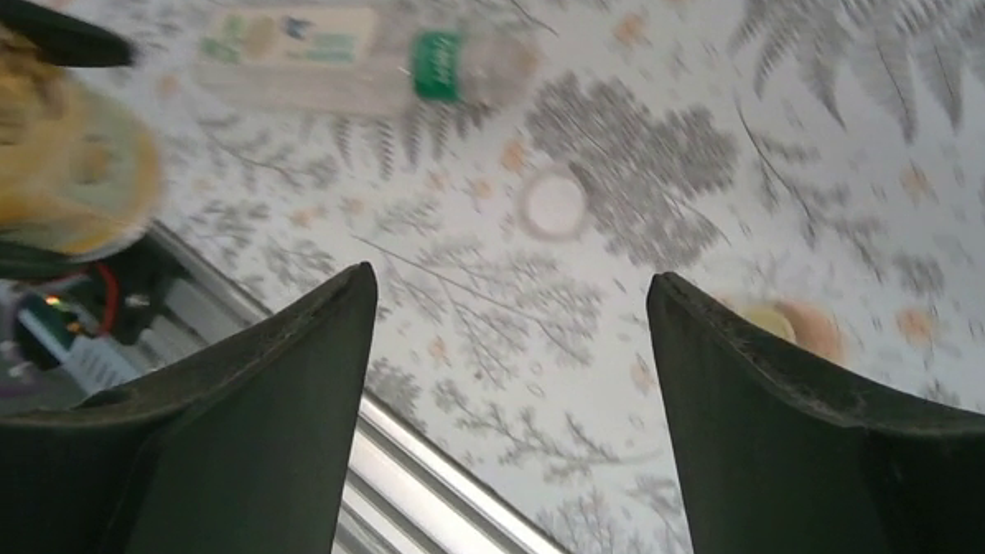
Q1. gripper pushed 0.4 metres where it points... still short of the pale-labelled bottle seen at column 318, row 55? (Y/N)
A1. N

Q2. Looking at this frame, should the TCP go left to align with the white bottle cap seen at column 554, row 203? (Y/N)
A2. N

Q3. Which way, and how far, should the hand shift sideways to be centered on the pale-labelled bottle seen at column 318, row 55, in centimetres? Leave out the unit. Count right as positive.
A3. -11.2

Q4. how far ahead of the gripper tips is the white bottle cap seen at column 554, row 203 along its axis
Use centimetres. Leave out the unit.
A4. 15.1

